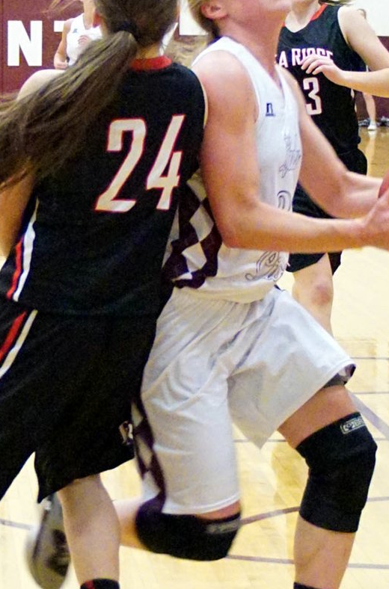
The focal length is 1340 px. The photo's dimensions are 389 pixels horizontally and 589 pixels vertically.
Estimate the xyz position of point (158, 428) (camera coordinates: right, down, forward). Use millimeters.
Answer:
(-72, 272, 2716)

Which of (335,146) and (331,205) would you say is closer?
(331,205)

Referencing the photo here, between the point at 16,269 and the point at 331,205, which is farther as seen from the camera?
the point at 331,205

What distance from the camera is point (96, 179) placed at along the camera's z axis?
8.22ft

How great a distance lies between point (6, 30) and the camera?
18.7 metres

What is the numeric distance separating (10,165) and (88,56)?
25 cm

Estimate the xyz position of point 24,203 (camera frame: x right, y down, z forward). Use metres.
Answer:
(-0.33, -0.17, 2.58)

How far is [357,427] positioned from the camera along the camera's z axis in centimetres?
280

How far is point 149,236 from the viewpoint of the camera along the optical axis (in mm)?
2575

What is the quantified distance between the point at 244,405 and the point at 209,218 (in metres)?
0.41

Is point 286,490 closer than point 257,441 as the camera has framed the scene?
No

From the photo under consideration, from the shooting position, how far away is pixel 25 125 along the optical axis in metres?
2.46

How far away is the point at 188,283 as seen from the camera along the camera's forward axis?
2.72 meters

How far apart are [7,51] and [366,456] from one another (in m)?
16.6

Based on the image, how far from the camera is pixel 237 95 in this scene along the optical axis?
2642 mm

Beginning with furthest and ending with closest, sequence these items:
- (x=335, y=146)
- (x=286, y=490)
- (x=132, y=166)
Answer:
(x=335, y=146)
(x=286, y=490)
(x=132, y=166)

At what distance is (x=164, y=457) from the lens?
2.71 m

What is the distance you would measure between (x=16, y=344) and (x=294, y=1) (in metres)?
3.18

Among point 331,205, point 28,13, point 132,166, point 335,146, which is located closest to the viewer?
point 132,166

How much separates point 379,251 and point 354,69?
4195mm

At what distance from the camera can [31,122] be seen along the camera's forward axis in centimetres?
247

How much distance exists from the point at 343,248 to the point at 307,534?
65 centimetres

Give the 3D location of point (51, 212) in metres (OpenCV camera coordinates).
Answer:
(-0.27, -0.15, 2.53)
